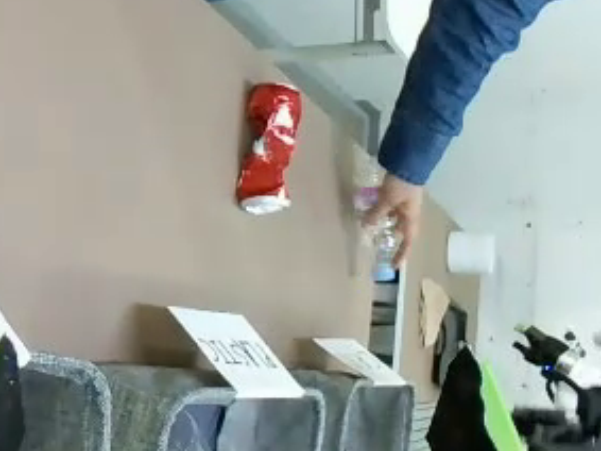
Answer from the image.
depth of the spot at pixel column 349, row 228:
1.085 m
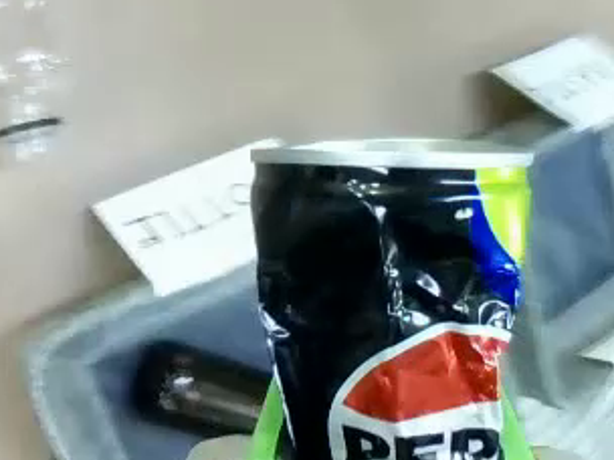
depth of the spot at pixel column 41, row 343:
0.364 m
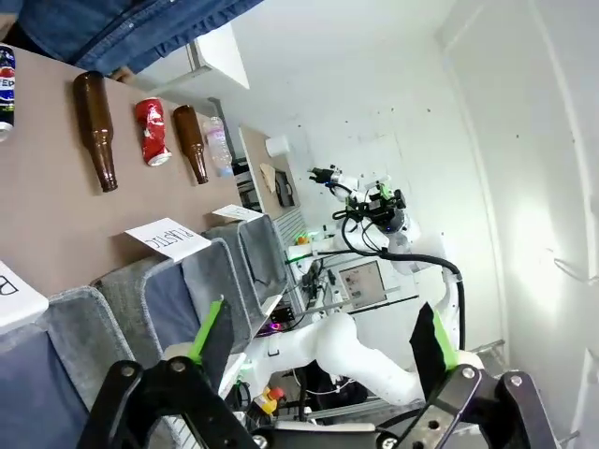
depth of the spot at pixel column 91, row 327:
0.322 m
